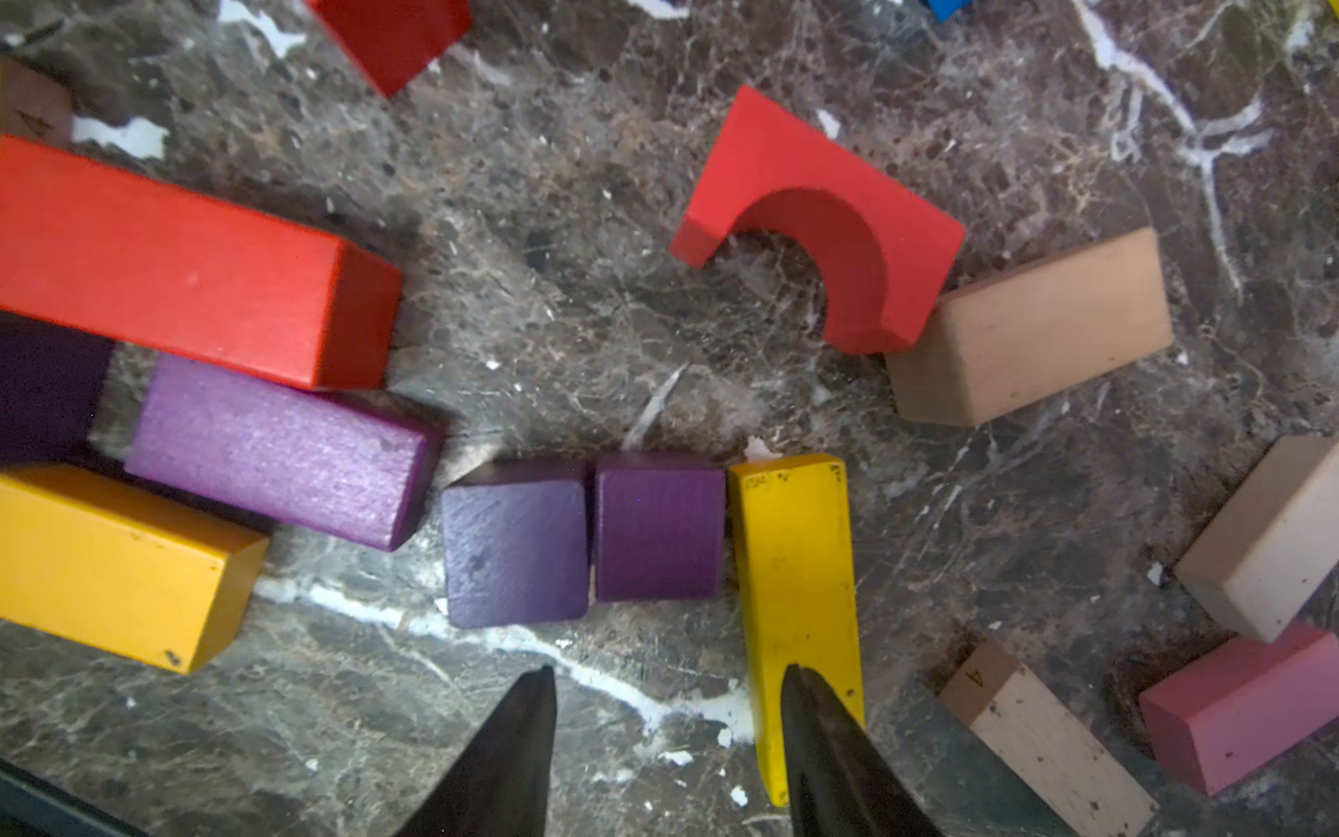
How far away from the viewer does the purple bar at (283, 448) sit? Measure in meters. Roughly 0.106 meters.
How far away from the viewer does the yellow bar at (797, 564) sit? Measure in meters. Roughly 0.127 meters.
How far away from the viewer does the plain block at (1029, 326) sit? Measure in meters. Roughly 0.114 meters.
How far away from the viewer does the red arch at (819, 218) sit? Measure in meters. Roughly 0.115 meters.
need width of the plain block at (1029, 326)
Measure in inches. Roughly 1.2 inches.
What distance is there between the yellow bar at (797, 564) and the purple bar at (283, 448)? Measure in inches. Roughly 5.0 inches.
